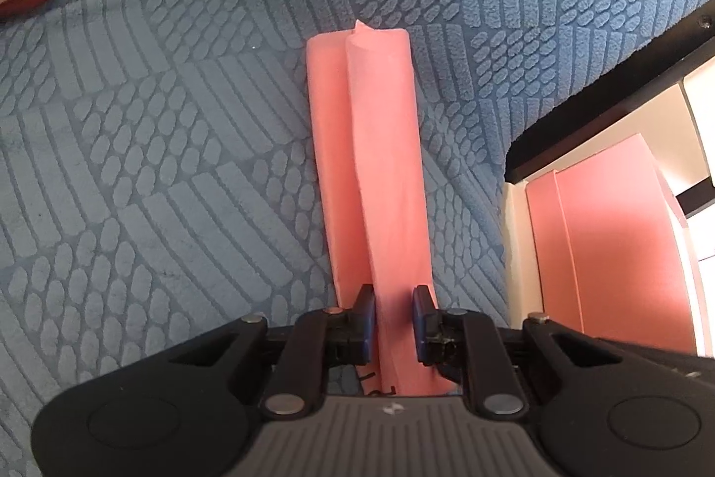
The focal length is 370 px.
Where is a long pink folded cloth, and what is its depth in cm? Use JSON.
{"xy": [368, 174], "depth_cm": 14.5}
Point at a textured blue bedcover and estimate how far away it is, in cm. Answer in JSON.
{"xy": [148, 144], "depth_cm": 10.7}
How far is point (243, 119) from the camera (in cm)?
13.7
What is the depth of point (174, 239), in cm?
10.5
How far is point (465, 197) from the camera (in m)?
0.21
